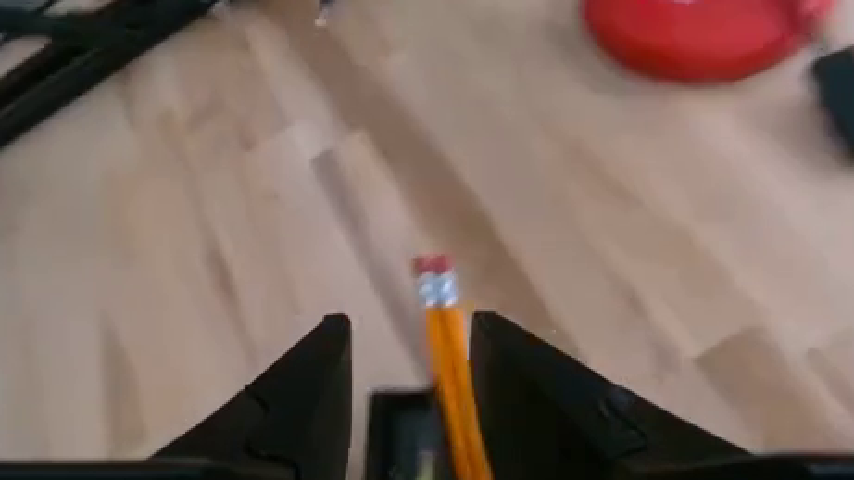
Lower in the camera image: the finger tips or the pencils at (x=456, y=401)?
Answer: the pencils at (x=456, y=401)
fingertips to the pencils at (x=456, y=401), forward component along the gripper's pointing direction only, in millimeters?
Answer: about 117 mm
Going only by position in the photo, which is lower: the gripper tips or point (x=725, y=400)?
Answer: point (x=725, y=400)
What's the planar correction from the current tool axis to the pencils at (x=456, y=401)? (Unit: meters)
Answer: 0.030 m right, 0.099 m down
